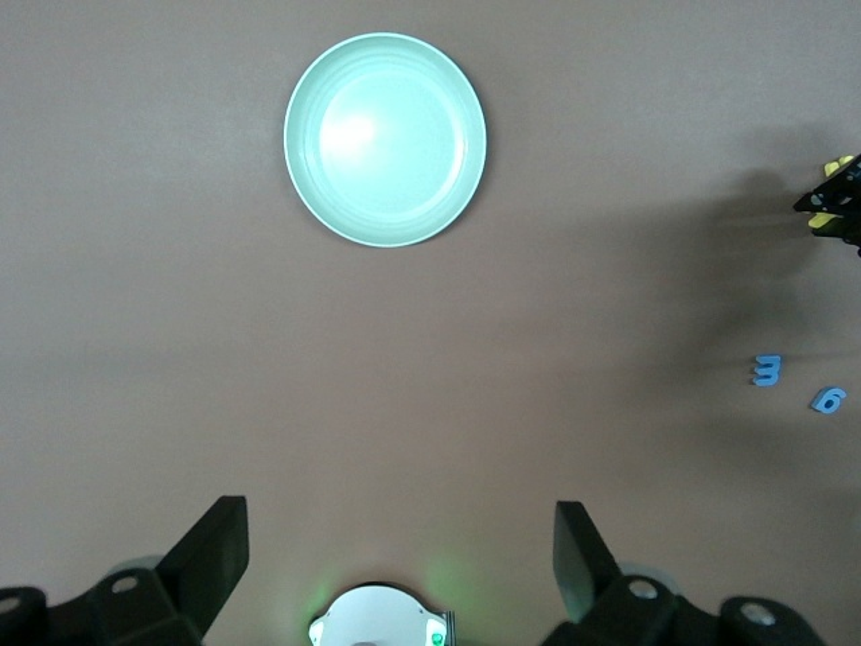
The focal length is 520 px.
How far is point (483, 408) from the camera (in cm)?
62.2
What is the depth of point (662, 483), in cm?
65.0
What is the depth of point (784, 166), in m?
0.53
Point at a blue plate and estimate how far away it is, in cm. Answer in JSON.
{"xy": [384, 124], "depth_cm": 52.5}
